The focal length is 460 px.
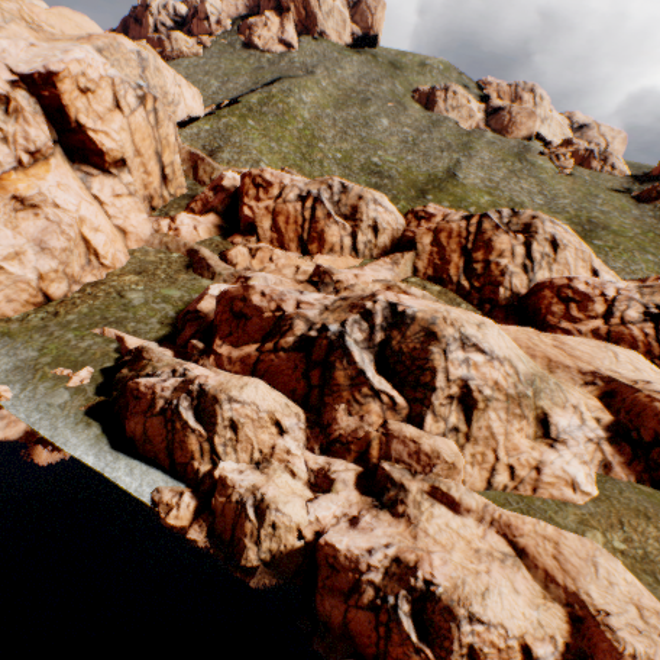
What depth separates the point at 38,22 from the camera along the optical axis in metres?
49.4

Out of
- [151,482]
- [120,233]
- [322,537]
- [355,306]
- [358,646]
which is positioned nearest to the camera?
[358,646]

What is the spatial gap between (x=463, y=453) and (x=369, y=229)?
29.9m

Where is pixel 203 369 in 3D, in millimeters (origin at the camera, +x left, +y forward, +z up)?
(6701, 23596, -2129)

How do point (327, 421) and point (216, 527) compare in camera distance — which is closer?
point (216, 527)

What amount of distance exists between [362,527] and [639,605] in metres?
9.08

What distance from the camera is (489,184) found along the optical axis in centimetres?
7352

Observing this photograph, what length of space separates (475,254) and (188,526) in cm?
3491

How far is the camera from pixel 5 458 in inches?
731

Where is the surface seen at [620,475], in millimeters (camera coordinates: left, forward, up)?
(-14113, 24007, -7256)

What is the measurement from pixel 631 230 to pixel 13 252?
69.7m

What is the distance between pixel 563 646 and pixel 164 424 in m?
16.9

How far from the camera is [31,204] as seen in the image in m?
33.2

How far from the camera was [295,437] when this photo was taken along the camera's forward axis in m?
21.1

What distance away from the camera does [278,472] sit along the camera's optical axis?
65.5 feet

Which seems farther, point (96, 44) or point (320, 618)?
point (96, 44)

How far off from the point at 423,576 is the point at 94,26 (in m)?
72.0

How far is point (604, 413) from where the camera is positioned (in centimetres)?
2591

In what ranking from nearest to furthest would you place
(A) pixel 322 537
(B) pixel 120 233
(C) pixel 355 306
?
(A) pixel 322 537 < (C) pixel 355 306 < (B) pixel 120 233

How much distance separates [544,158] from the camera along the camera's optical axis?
3394 inches

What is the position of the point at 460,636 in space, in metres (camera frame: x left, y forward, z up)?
(-3.90, 13.90, -9.27)

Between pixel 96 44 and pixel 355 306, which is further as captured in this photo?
pixel 96 44

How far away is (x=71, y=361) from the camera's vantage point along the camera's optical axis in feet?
84.2
